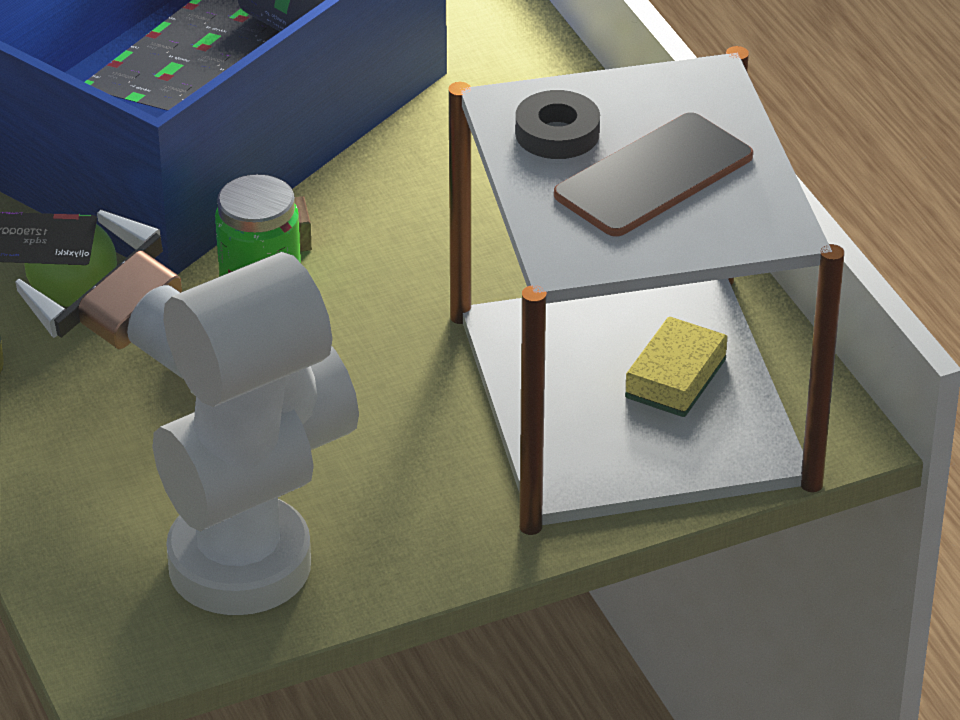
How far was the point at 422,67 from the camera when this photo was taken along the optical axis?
3.166 m

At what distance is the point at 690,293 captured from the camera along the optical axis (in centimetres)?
293.4

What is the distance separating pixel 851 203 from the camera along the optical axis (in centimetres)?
420.7

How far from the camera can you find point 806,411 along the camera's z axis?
8.895ft

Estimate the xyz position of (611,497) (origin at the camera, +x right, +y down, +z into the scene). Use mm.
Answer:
(108, 113, 2733)

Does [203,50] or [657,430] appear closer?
[657,430]

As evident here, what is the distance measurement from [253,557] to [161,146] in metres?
0.425

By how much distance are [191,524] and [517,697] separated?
1.014m

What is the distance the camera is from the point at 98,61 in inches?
126.65

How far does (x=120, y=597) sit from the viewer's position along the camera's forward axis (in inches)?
104.81

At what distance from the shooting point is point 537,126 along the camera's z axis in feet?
8.838

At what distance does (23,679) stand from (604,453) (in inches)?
40.67

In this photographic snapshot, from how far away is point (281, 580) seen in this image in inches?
103.74

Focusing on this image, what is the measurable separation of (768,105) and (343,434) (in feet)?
5.912

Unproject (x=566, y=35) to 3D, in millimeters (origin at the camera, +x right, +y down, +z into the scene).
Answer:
(85, -319, 3255)

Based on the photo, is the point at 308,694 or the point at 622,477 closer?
the point at 622,477

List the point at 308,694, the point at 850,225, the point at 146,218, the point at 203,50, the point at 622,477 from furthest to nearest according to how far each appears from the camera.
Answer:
the point at 850,225 > the point at 308,694 > the point at 203,50 > the point at 146,218 > the point at 622,477
